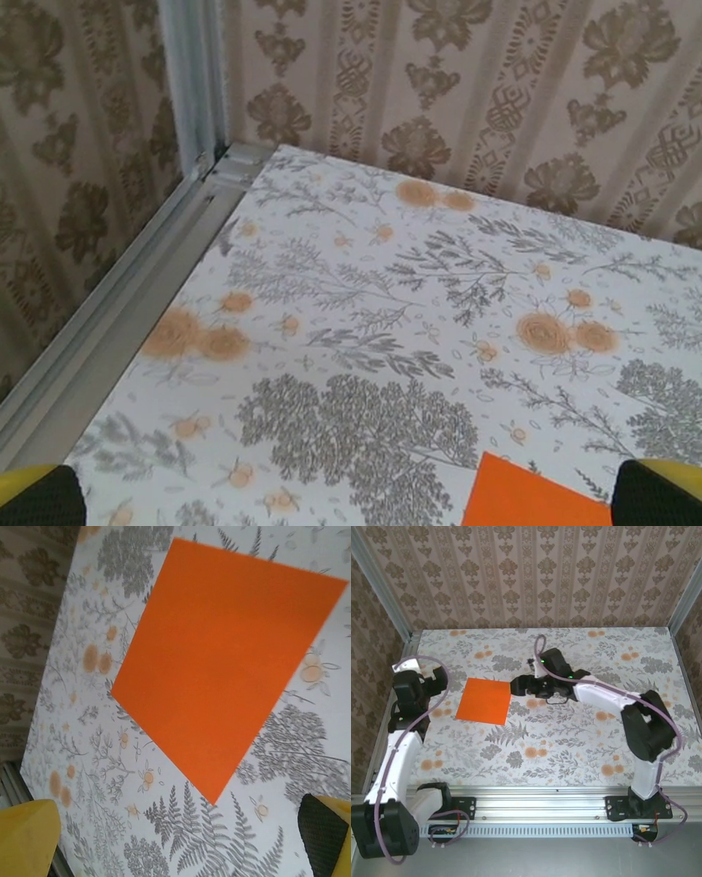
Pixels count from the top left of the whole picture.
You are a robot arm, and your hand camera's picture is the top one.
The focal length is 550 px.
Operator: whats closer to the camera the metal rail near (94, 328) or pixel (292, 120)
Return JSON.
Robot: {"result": "metal rail near (94, 328)"}
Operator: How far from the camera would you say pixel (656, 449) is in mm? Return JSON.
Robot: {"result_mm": 361}
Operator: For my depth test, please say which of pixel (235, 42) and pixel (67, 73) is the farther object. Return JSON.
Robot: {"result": "pixel (235, 42)"}
